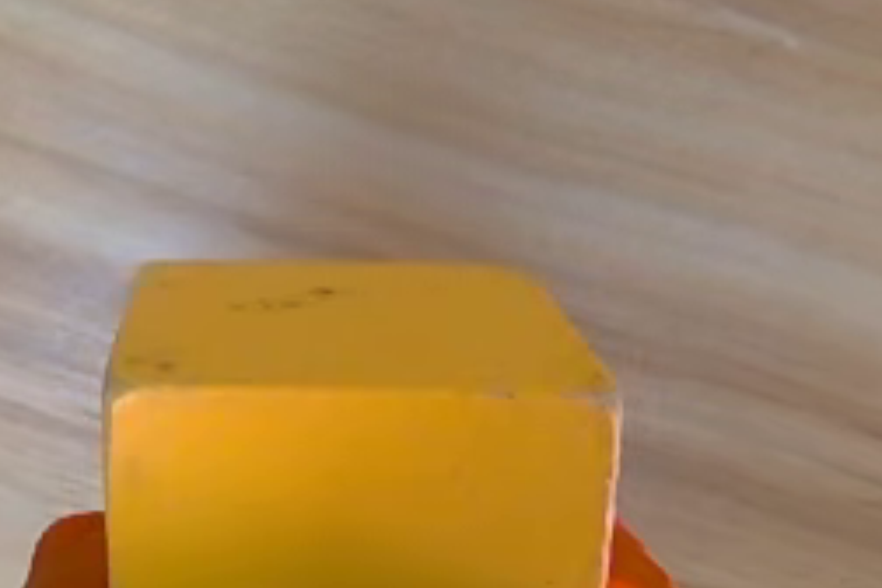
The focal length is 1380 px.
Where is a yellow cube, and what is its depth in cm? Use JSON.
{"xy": [362, 453], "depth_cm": 11.3}
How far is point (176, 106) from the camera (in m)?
0.234
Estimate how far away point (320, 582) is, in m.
0.117
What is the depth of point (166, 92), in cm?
23.4
